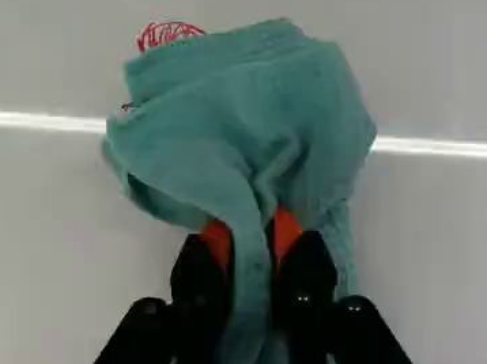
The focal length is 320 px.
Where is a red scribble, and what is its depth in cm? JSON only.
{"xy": [162, 29], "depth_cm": 25.6}
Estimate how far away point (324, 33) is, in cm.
25.4
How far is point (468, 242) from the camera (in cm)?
21.1
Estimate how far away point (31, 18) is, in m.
0.26
